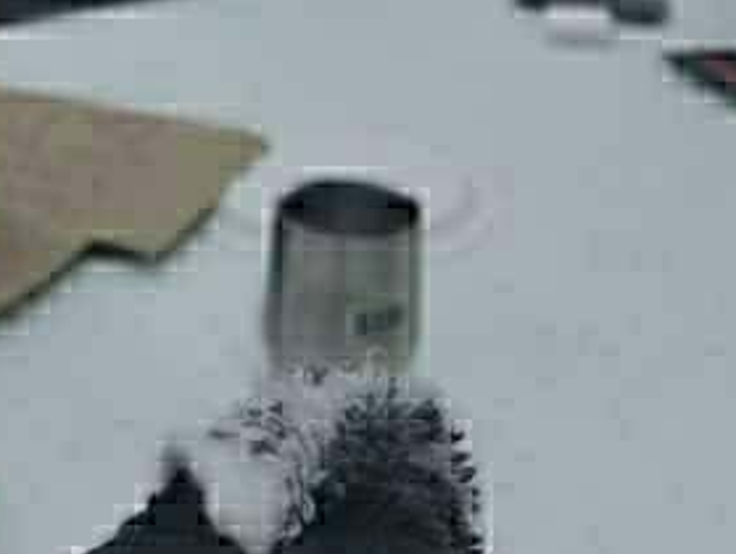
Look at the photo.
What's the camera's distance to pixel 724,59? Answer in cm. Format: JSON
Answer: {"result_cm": 130.7}
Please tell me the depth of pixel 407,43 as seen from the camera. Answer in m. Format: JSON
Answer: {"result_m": 1.328}
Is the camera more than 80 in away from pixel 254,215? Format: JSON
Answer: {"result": false}
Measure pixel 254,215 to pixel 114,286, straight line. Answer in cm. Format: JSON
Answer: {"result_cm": 12.2}
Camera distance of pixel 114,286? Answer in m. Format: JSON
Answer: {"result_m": 0.949}
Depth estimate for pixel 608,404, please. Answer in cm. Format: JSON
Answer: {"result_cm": 86.8}
